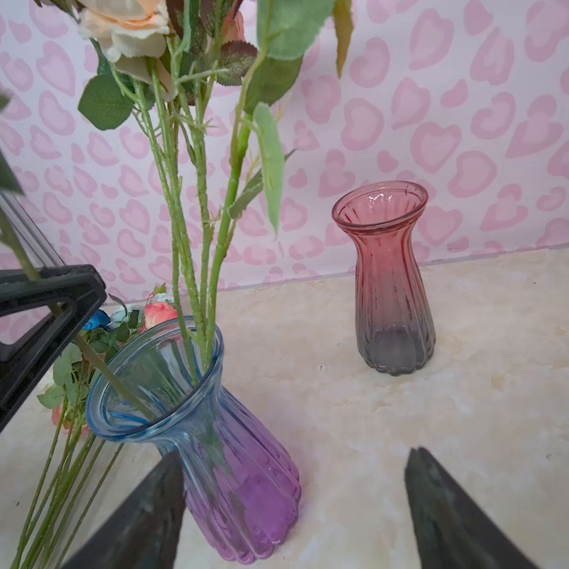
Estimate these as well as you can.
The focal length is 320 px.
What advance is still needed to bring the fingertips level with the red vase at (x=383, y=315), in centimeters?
26.2

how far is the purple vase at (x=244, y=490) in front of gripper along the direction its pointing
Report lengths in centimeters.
10.5

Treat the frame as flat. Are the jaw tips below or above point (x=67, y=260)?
below

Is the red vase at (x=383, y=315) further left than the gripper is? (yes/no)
no

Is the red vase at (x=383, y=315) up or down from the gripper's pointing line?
down

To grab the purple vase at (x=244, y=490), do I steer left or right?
left

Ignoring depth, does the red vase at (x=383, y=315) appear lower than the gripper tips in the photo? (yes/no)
no

